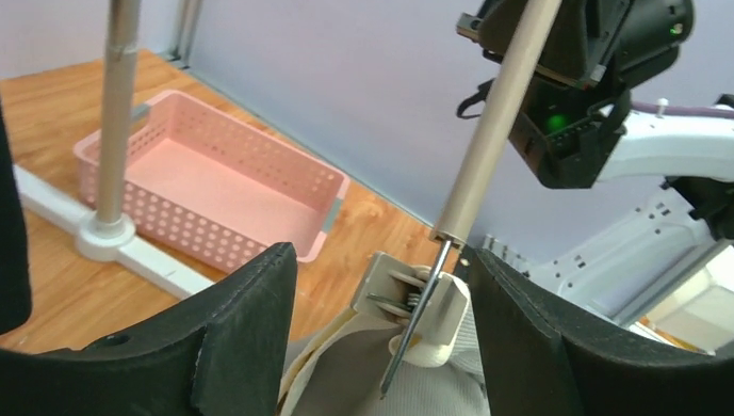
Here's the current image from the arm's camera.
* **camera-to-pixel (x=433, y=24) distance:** 76.3 centimeters
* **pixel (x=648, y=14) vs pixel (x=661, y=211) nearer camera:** pixel (x=648, y=14)
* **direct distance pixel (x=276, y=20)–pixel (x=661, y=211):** 71.3 centimeters
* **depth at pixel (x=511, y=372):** 9.9 centimeters
